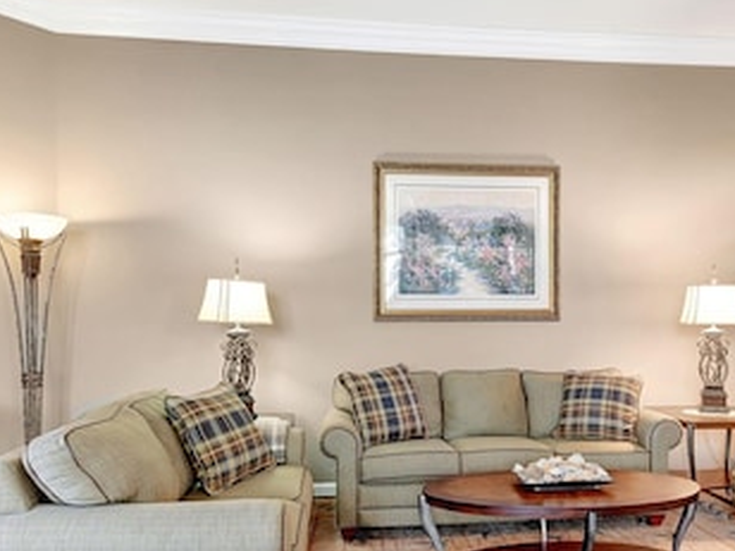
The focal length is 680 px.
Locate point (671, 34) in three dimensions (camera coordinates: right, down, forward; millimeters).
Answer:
(2096, -1635, 4555)

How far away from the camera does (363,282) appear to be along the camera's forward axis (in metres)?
4.59

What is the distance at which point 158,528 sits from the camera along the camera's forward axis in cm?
209

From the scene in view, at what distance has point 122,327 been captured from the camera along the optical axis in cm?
454

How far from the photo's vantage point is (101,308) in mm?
4537

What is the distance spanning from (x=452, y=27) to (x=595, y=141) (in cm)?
125

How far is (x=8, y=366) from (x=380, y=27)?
316 centimetres

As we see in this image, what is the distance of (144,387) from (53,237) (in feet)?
3.55

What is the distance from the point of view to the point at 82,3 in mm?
4495

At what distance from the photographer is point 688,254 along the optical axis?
4632mm

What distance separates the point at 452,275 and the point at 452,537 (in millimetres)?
1755

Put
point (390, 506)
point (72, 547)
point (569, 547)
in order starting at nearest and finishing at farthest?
point (72, 547)
point (569, 547)
point (390, 506)

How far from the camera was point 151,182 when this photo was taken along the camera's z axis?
460 cm

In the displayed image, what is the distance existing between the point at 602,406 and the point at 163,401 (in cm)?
252

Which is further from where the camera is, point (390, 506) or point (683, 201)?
point (683, 201)

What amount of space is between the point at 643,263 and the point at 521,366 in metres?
1.13

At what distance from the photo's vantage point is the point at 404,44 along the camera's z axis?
4643 millimetres

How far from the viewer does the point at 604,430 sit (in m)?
3.94

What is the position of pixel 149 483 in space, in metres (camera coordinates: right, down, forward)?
(-0.76, 0.75, 2.45)

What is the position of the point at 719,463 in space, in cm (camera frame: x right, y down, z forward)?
(257, 138, 463)

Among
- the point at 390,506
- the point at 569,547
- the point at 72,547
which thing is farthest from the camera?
the point at 390,506

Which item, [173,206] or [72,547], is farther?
[173,206]
